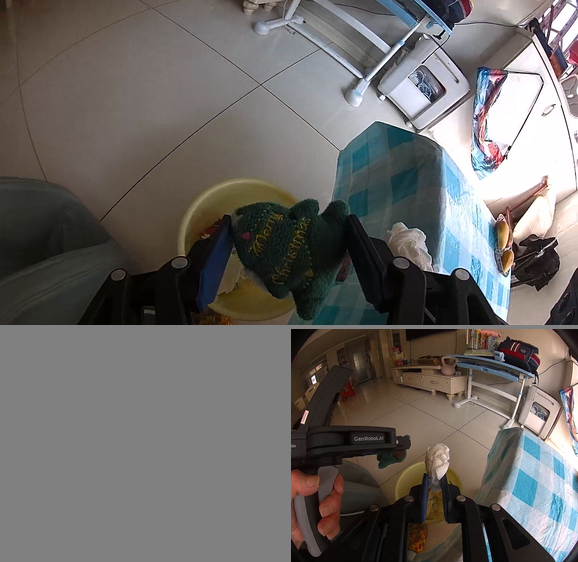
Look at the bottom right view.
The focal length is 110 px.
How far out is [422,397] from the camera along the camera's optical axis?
142.7 cm

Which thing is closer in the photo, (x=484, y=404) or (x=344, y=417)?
(x=484, y=404)

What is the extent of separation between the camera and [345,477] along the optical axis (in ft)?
1.26

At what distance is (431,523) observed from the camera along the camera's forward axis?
25.7 cm

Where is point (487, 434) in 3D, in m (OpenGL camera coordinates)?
(0.436, 0.092, -0.851)

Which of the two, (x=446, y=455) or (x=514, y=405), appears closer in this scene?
(x=446, y=455)

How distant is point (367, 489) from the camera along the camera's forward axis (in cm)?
36.5

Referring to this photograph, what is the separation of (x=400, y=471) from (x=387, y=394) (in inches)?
63.09

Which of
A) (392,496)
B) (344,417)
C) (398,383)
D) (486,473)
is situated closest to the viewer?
(486,473)

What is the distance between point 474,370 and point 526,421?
2.818 feet

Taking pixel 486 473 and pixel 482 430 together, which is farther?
pixel 482 430

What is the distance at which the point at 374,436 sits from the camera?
0.280 ft

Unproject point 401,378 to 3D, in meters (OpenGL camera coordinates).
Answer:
(-0.619, 1.269, -1.773)

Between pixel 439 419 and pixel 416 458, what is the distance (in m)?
0.46

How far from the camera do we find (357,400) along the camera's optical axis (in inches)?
72.90

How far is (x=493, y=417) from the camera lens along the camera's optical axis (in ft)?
3.38

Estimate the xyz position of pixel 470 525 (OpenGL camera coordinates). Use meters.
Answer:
(0.020, -0.044, -0.049)

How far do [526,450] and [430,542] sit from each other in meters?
0.53

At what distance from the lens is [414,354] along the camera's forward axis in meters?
1.64

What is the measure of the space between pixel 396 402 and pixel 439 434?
890mm

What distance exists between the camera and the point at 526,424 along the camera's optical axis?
0.83 meters

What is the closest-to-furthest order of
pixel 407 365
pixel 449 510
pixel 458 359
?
pixel 449 510 < pixel 458 359 < pixel 407 365

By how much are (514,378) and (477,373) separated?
0.72 meters
